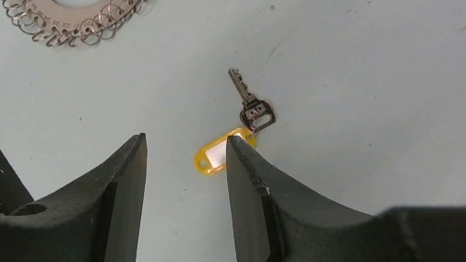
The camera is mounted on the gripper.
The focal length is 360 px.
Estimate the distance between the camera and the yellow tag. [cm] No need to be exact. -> 27
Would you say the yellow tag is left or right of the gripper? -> right
